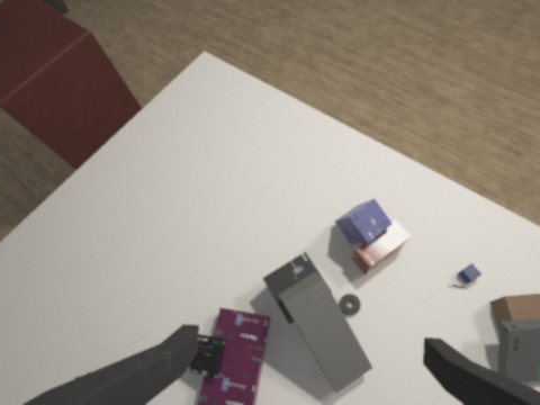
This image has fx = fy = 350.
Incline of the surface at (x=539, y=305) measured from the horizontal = 0 degrees
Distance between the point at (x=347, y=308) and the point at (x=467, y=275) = 18.7 cm
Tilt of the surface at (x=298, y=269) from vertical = 90 degrees
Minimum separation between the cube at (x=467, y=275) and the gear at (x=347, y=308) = 15.9 cm
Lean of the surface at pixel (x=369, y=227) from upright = 69 degrees
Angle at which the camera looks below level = 64 degrees
